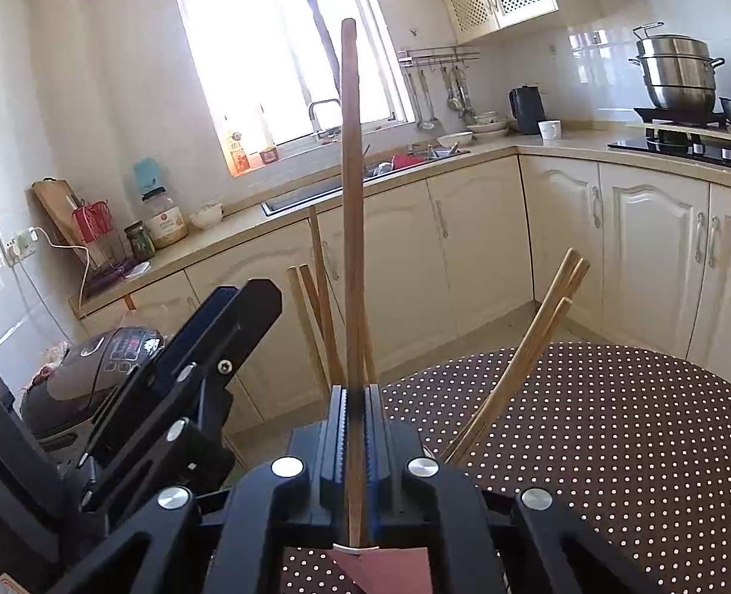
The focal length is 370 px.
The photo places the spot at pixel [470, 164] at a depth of 1.27 m.
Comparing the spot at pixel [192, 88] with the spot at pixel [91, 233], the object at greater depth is the spot at pixel [192, 88].
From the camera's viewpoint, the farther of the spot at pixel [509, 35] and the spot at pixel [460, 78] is the spot at pixel [460, 78].
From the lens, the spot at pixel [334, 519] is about 0.07 m away.
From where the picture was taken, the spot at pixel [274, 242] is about 1.14 m away.
